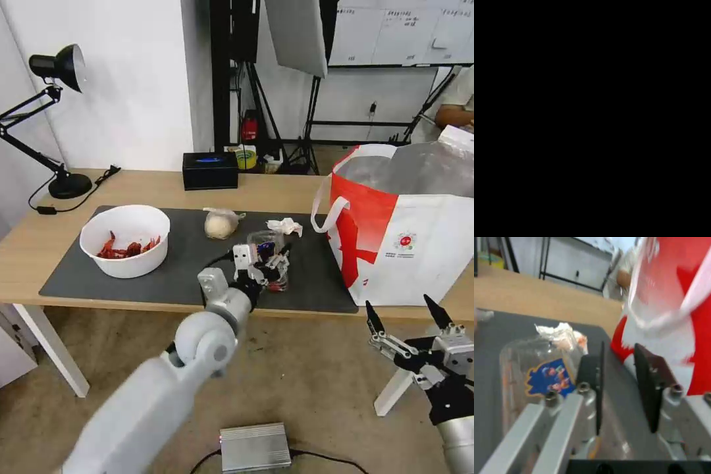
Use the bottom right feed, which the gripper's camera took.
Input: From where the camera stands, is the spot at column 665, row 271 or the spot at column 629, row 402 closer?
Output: spot at column 665, row 271
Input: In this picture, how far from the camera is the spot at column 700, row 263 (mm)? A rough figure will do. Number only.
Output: 180
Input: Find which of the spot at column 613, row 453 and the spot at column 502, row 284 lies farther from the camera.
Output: spot at column 502, row 284
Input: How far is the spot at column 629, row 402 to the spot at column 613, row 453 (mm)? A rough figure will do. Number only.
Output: 96
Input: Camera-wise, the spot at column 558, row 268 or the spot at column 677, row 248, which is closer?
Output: spot at column 677, row 248
